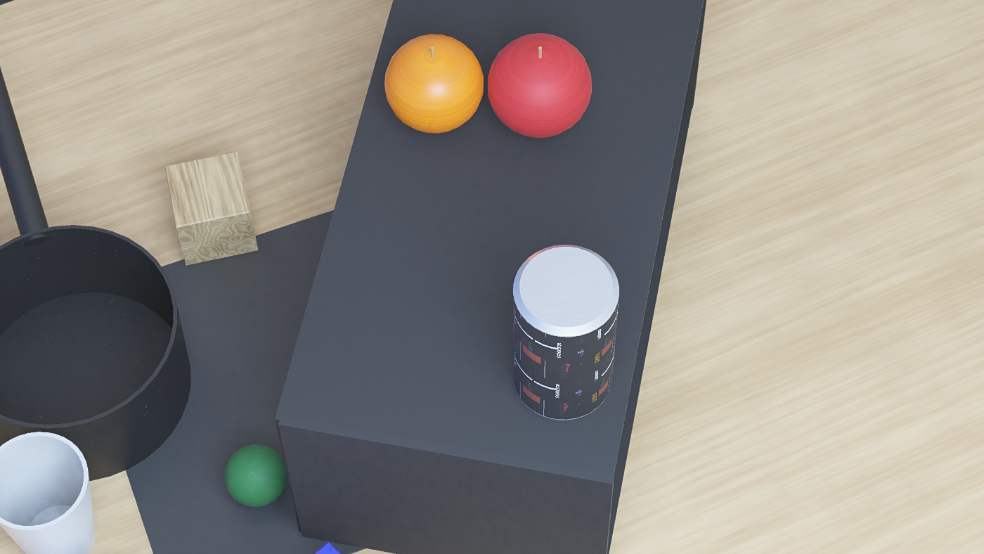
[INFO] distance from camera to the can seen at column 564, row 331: 130 cm
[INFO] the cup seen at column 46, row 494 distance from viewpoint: 156 cm
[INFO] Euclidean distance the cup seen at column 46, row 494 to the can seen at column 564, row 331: 47 cm
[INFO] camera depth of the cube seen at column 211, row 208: 164 cm
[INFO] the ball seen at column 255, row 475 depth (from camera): 154 cm
